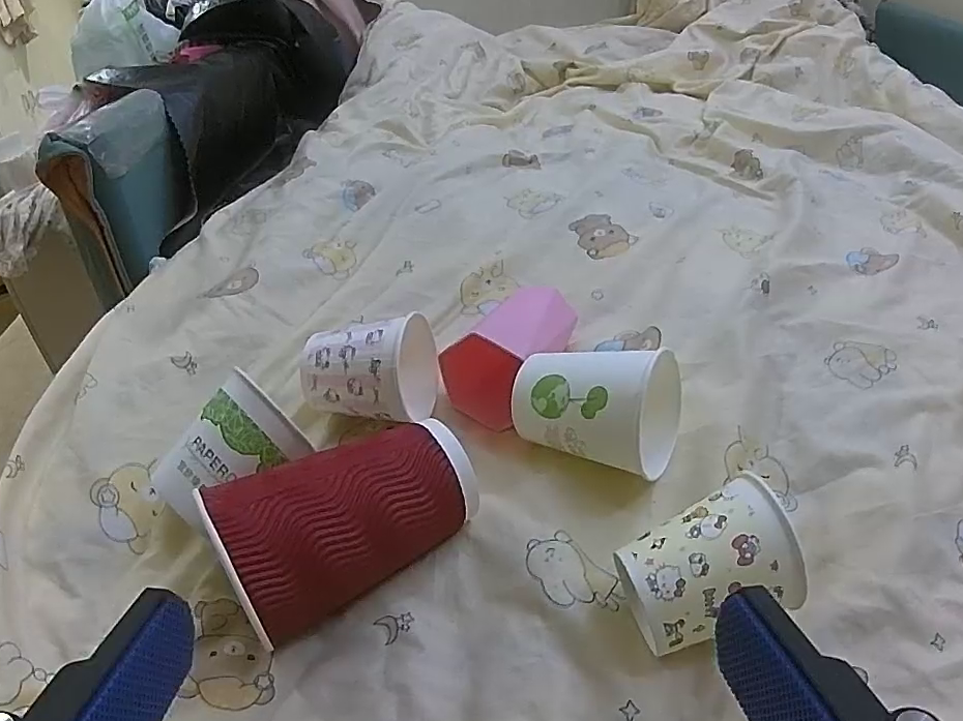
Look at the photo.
Pushing it toward the image centre, which direction does the big red ribbed cup at 310,535 go: left or right?

right

Suppose someone exchanges the positions of the big red ribbed cup at 310,535 and the Hello Kitty paper cup at 735,539; where would the Hello Kitty paper cup at 735,539 sit relative to the big red ribbed cup at 310,535 in the photo, right or left?

left

